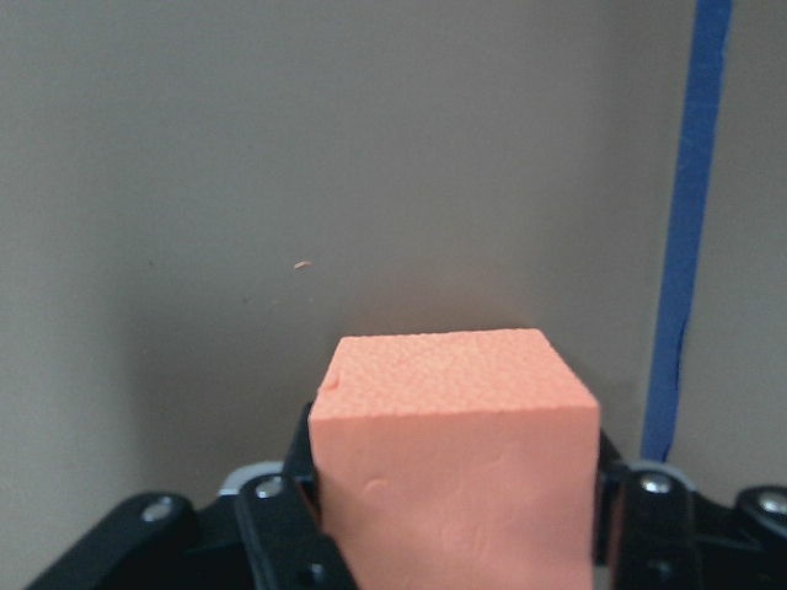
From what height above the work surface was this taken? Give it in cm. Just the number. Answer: 16.2
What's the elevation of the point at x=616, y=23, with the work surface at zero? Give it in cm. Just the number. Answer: 0.0
